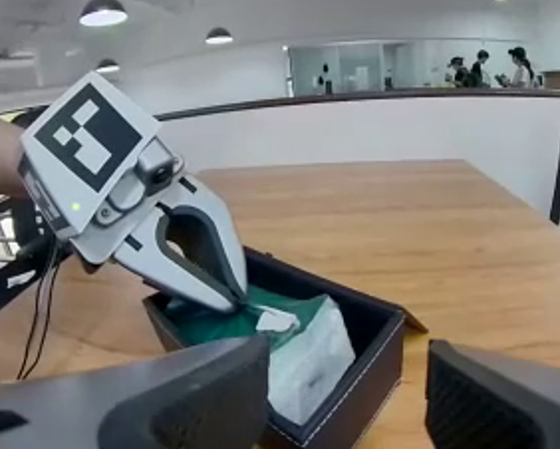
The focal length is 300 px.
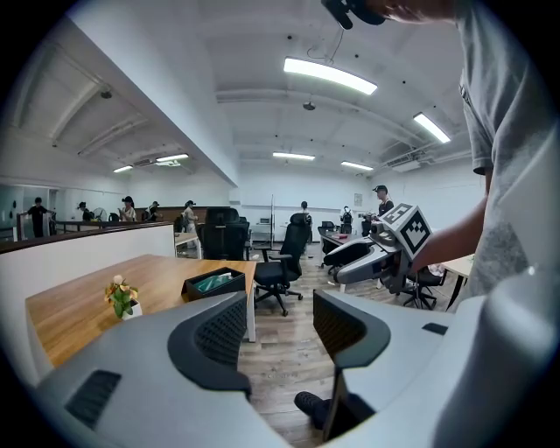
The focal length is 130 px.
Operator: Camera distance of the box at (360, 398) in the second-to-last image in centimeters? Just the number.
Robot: 19.3
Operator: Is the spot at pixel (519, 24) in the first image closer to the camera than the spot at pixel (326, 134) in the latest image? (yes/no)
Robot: No
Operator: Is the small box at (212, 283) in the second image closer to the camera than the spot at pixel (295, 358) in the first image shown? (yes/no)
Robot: No
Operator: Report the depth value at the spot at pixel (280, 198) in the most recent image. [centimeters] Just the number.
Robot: 484.3
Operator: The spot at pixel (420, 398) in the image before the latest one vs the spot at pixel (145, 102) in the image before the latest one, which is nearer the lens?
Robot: spot at pixel (420, 398) in the image before the latest one
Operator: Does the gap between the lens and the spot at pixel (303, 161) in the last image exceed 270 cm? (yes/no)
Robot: Yes
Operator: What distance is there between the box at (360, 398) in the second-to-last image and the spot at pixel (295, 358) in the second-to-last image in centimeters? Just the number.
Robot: 5.4
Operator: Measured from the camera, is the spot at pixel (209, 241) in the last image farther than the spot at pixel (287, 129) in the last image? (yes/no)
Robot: No
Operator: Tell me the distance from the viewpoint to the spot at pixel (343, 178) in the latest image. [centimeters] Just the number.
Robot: 507.0
